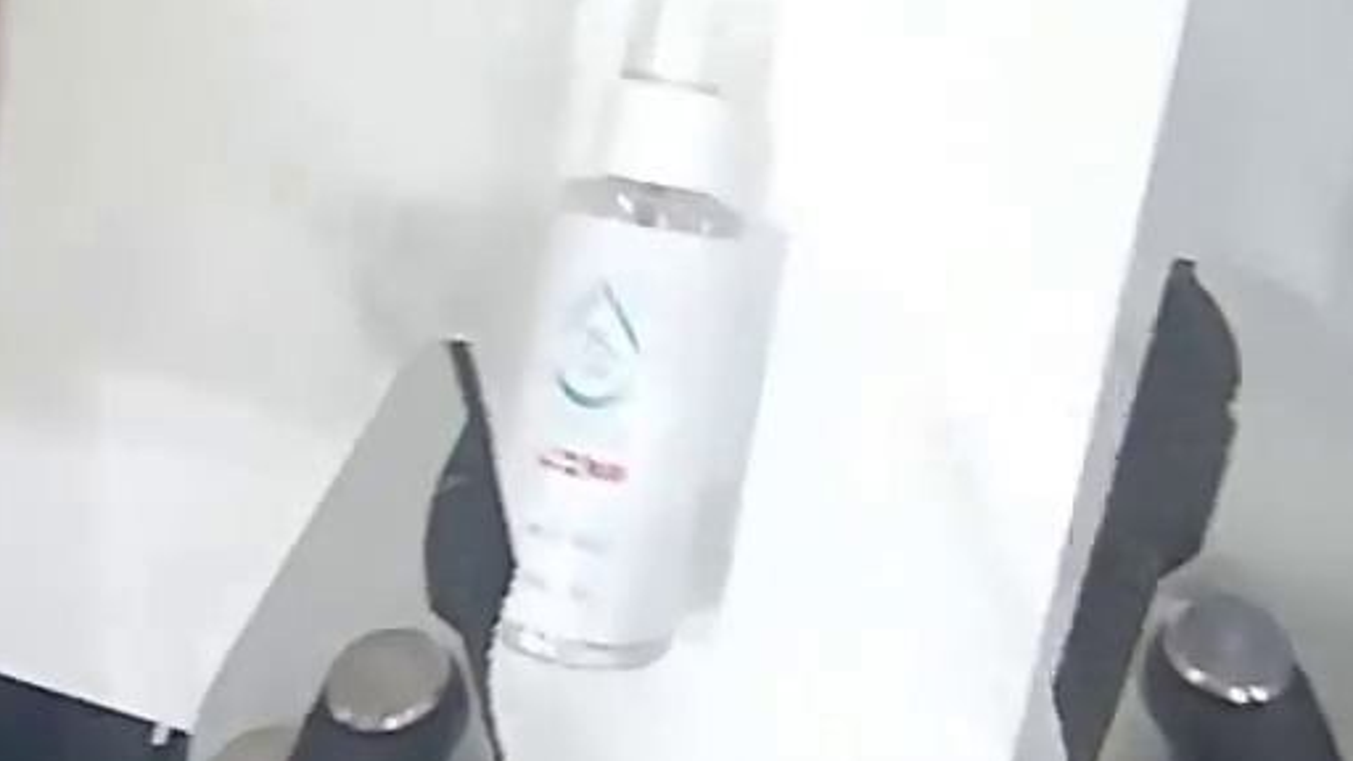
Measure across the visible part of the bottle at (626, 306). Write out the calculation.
Actual size ≈ 3.7 cm
Endpoints: (542, 290), (734, 328)
Apparent size = sqrt((734 - 542)^2 + (328 - 290)^2) = 196 px
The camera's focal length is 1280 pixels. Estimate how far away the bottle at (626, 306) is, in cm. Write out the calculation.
Distance from the camera = focal length * actual size / apparent size = 1280 * 3.7 / 196 = 24.2 cm
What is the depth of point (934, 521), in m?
0.269
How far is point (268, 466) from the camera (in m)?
0.298
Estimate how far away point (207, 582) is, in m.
0.304
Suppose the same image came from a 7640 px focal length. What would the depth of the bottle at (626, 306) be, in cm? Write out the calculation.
Distance from the camera = focal length * actual size / apparent size = 7640 * 3.7 / 196 = 144.2 cm
